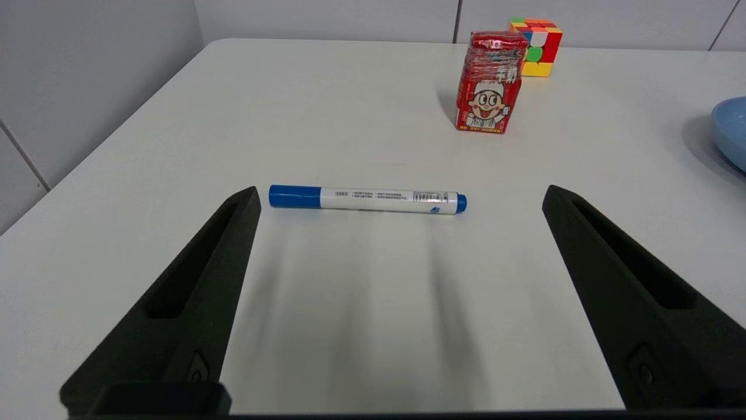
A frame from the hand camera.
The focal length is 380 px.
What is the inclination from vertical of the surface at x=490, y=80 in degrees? 6
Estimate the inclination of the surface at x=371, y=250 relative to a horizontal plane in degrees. 0
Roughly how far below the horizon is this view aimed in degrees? 41
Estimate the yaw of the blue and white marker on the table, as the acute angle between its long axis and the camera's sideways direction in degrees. 3
